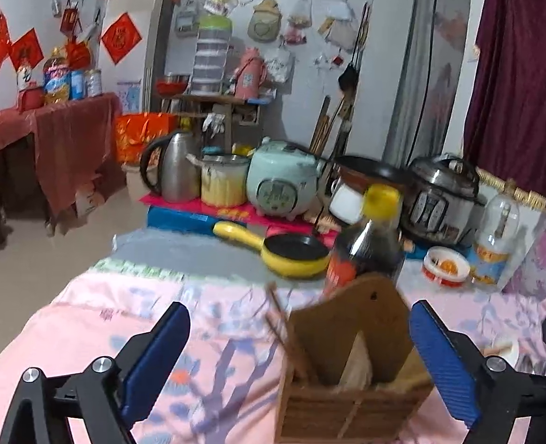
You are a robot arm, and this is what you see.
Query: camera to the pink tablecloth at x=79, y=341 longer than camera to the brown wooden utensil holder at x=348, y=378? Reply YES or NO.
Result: YES
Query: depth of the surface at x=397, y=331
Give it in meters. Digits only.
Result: 0.256
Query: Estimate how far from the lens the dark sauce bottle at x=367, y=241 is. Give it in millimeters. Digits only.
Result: 258
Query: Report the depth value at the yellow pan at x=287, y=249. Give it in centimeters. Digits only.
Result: 63.0
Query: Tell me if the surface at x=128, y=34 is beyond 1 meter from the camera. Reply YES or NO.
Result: YES
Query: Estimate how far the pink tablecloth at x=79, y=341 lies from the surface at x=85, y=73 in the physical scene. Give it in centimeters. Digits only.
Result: 176.5
